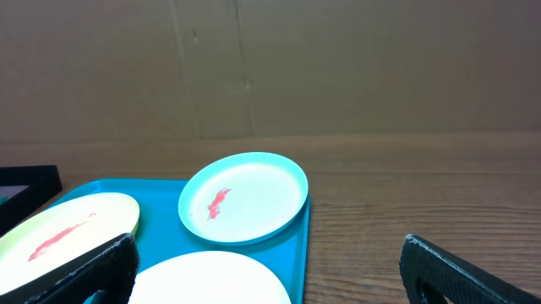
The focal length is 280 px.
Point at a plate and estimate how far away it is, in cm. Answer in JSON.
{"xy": [243, 197], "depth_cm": 40.8}
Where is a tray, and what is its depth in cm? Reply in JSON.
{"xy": [166, 241], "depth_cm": 35.8}
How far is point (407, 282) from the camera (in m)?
0.092
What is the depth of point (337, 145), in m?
0.564
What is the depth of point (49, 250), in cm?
36.1
